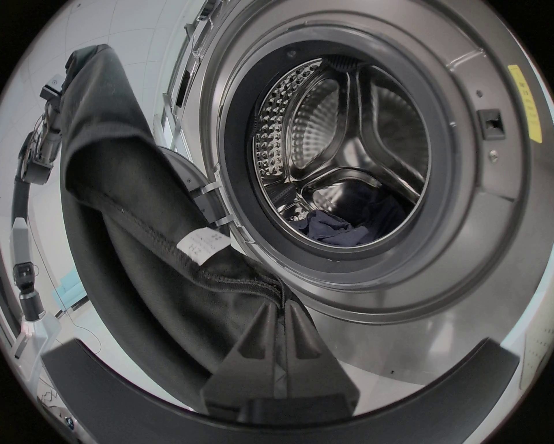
Prompt: How far is the spot at pixel [333, 307] from me, looking through this camera? Round it. Don't use digits.
Response: Twenty-one centimetres.

Prompt: I need to know: is the spot at pixel [292, 208] nearer the camera than the spot at pixel [185, 112] is?
Response: Nope.

Prompt: Calculate the distance from the spot at pixel [388, 175] to the spot at pixel [317, 84]. Round it. Don't use digits.
Response: Thirty-two centimetres.

